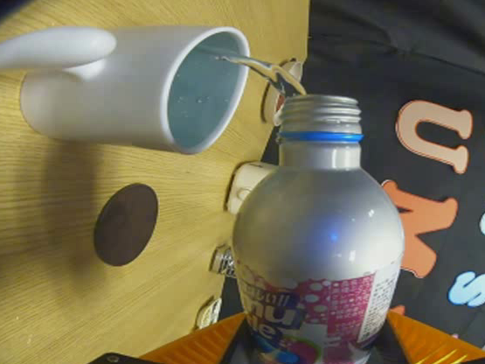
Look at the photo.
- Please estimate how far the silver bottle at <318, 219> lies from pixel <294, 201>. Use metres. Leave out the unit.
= 0.010
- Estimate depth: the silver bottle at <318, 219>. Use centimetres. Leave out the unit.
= 8.4
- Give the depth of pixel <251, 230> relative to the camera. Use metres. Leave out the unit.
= 0.096
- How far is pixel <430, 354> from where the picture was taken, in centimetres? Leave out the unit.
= 6.9
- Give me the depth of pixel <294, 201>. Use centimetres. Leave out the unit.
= 9.0
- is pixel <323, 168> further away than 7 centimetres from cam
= yes
